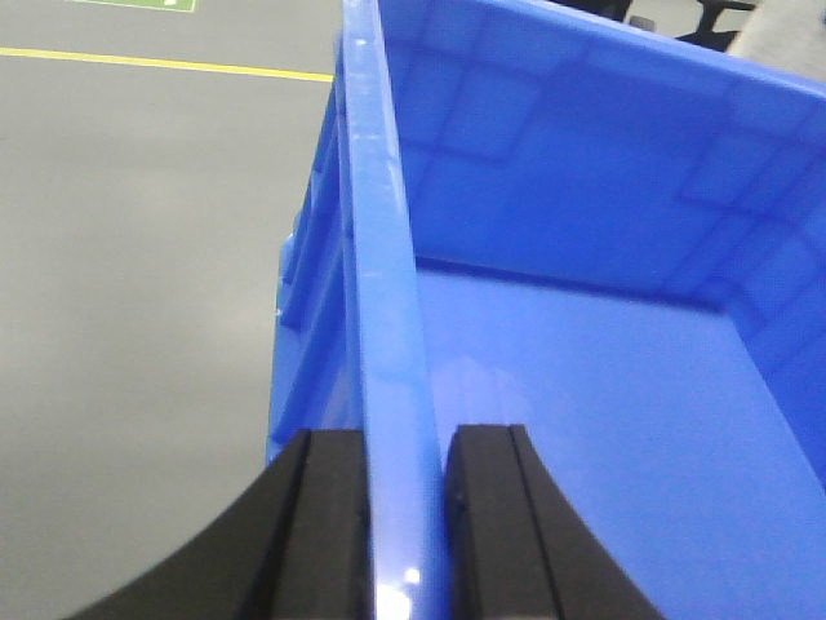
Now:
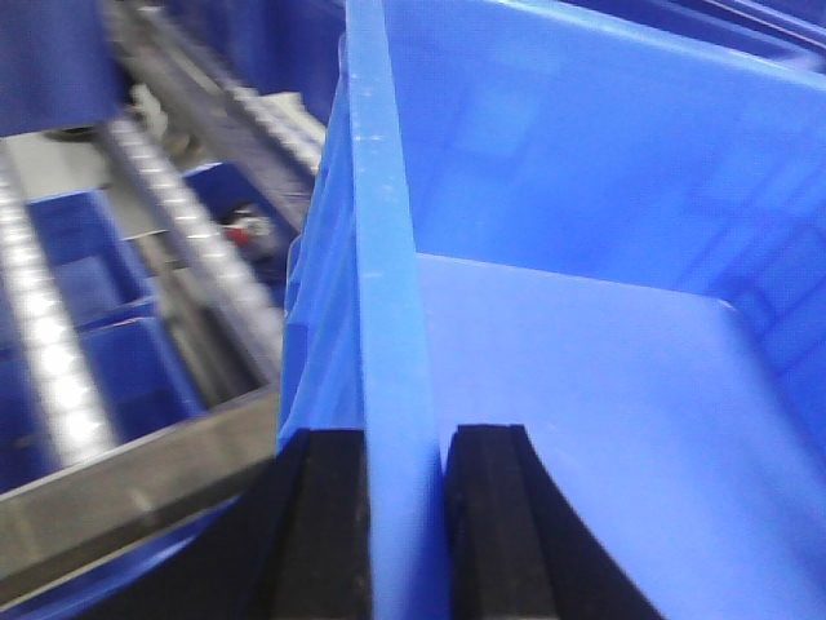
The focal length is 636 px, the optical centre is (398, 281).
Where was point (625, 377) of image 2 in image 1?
[609, 371]
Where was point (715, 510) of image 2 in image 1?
[694, 497]
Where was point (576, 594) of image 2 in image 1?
on the gripper
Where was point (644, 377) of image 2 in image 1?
[628, 371]
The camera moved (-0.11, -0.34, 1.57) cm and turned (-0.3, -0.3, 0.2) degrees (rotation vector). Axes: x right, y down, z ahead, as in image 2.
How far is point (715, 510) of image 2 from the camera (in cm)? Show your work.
Same point in image 1: (694, 497)
Lens distortion: small
Without the rotation = (694, 497) rotated by (0.3, 0.3, -0.2) degrees = (698, 493)
Parallax in x = 698 - 715 = -17 px
Pixels from centre = 698 - 398 = 300 px
Depth = (focal length * move right - pixels from centre * move ahead) / parallax = (636 * (-0.11) - 300 * 1.57) / (-17) = (-69.96 - 471) / (-17) = -540.96 / (-17) = 31.8 cm
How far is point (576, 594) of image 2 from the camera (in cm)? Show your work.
Same point in image 1: it moves with the camera, so can't triangulate
Estimated depth ≈ 7.3 cm
